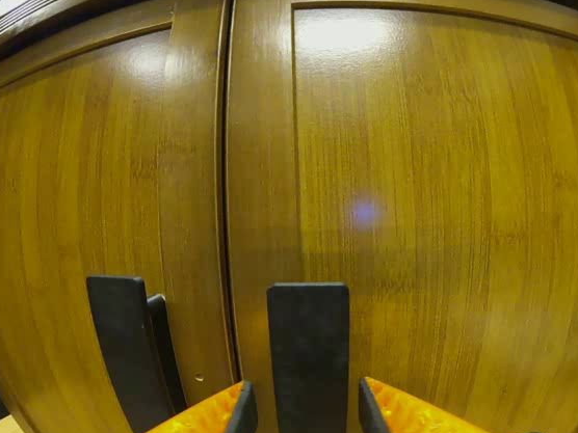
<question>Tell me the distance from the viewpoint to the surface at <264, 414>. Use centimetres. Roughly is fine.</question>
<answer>~16 centimetres</answer>
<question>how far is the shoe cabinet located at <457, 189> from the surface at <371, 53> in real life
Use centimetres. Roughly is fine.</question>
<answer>~9 centimetres</answer>
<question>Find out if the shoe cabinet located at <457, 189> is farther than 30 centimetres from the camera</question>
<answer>no</answer>
